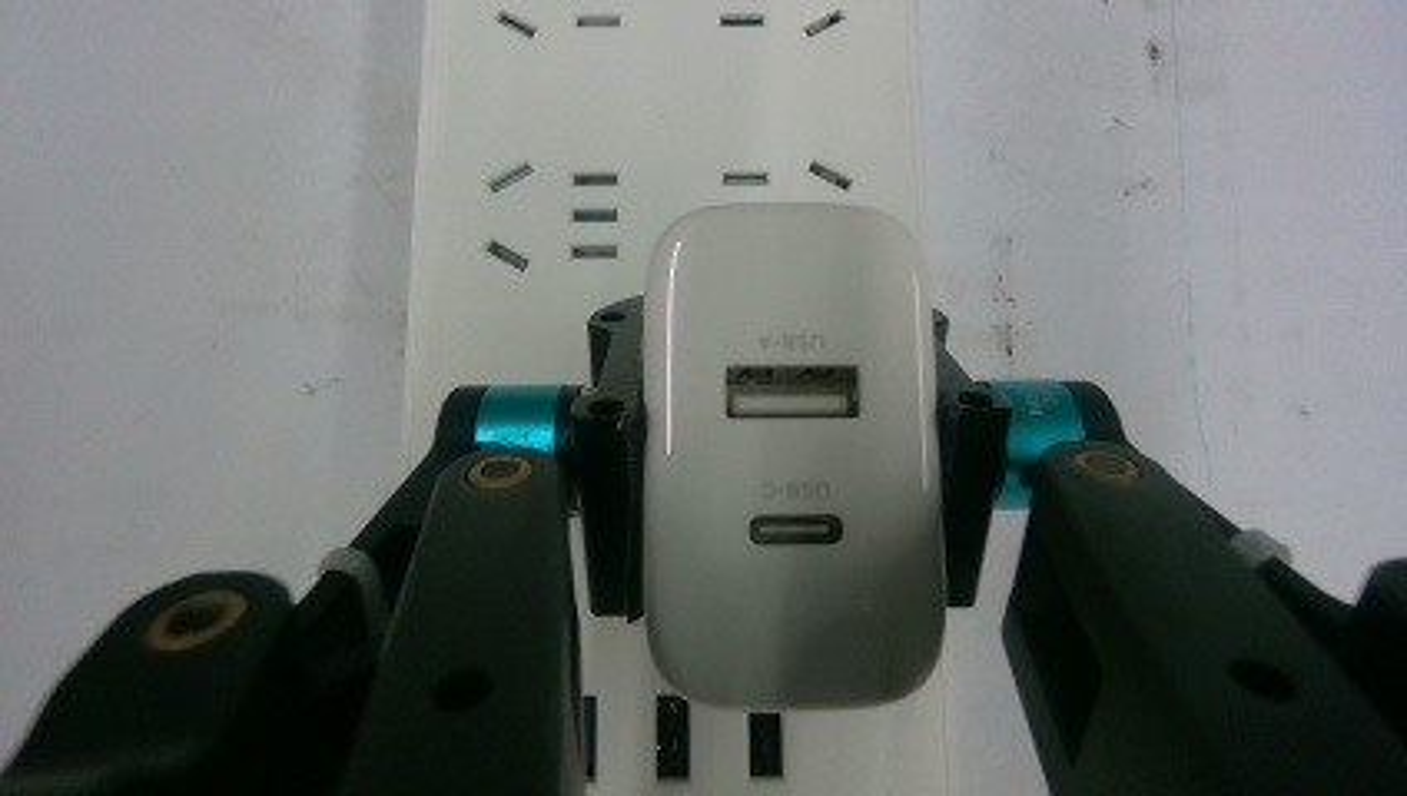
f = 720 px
Question: How wide do my fingers need to spread to hold the white charger, in cm? Roughly is fine.
Answer: 3 cm

Question: Report the longest visible dimension of the white charger. I need it in cm. Roughly is fine.
Answer: 6 cm

Question: Pick the nearer of the white plastic power strip and the white charger.
Answer: The white charger

Question: Tell me the distance between the white charger seen at 794,485 and the white plastic power strip seen at 622,111. I need it in cm. Roughly is fine.
Answer: 8 cm

